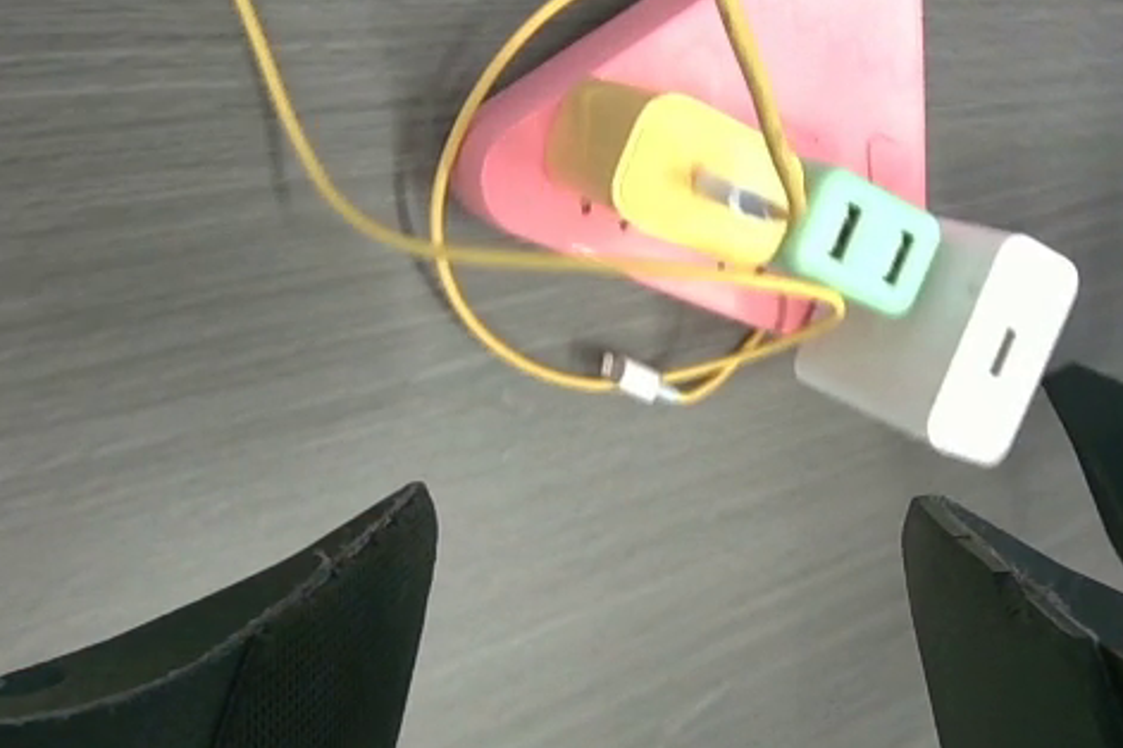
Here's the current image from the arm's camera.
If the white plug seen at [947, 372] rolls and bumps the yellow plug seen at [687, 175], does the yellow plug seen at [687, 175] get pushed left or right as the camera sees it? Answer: Left.
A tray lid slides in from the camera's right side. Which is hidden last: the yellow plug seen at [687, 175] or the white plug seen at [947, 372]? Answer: The yellow plug.
